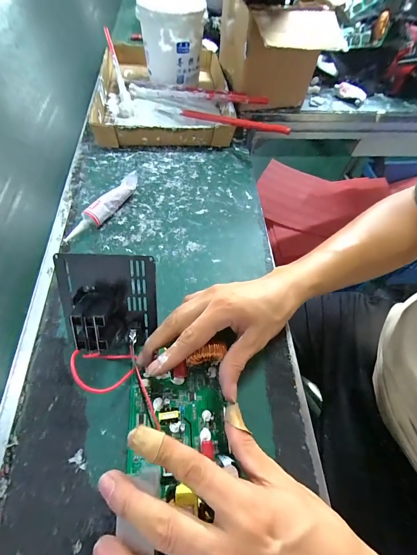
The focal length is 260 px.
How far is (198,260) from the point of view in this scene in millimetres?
329

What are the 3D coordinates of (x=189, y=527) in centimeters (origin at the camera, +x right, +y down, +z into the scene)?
(-1.1, 14.5, 15.1)

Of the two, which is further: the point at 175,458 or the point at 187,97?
the point at 187,97

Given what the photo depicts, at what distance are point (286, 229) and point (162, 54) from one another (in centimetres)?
64.1

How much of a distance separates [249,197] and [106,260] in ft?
0.794

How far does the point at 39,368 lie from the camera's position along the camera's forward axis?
0.258 metres

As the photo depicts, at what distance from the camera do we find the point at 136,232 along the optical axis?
346 millimetres

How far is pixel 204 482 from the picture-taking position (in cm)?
16.0

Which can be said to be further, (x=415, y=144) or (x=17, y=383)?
(x=415, y=144)

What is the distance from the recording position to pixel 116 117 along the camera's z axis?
471 millimetres

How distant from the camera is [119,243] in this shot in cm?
33.5

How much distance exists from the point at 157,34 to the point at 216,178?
29.8cm

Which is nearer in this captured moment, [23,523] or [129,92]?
[23,523]

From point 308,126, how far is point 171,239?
42.1 centimetres

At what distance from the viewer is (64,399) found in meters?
0.243

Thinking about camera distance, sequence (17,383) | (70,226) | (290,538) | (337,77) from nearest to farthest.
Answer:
(290,538) → (17,383) → (70,226) → (337,77)

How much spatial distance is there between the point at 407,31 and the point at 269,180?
0.550m

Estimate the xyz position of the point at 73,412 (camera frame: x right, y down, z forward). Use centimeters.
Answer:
(-12.4, 12.4, 23.8)

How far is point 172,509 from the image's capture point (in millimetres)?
155

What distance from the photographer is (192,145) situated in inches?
17.30

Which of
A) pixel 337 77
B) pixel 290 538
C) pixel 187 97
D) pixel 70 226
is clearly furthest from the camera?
pixel 337 77

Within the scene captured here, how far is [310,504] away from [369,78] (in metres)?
0.768

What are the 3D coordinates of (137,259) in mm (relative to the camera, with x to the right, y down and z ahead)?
(-64, -16, 234)
